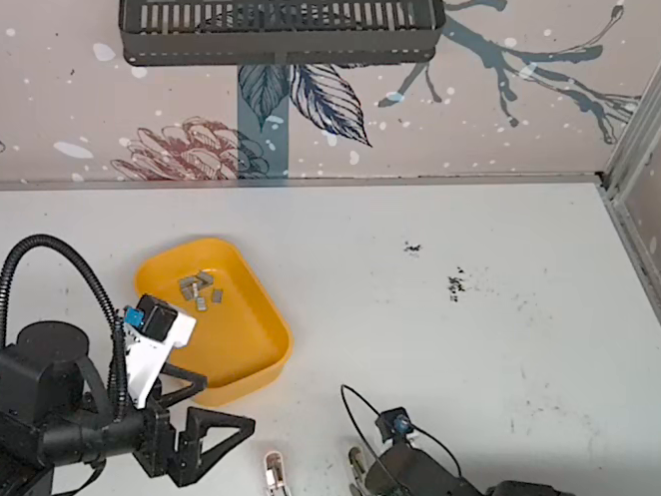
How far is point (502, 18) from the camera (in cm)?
104.7
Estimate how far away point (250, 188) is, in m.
1.281
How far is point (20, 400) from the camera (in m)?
0.553
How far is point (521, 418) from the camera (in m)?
0.963
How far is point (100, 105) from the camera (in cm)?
116.2
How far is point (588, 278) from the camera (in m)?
1.112
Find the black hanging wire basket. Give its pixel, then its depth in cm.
(384, 10), 95.3 cm
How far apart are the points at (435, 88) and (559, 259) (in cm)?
33.2
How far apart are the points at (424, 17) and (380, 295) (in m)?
0.400
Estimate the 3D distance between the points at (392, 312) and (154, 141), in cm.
48.2
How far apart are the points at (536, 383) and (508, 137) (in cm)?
43.6
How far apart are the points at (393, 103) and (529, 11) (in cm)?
23.8
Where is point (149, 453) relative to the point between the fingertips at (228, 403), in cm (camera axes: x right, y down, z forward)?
-6.8, 2.7, -7.7
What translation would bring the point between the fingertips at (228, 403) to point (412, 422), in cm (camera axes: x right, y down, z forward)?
19.8, 3.7, 7.5
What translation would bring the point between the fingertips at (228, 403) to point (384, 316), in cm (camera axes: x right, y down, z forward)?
22.9, -4.9, 36.3
